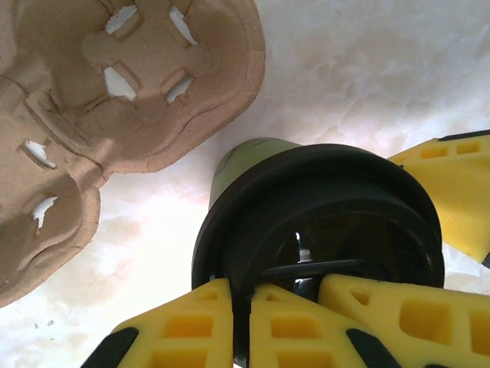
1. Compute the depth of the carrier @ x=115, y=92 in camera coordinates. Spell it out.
seven inches
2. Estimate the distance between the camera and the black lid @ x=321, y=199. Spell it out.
three inches
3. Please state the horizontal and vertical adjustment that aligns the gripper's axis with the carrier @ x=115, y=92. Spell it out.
three inches left, then two inches up
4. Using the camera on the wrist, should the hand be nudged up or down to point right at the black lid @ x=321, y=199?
up
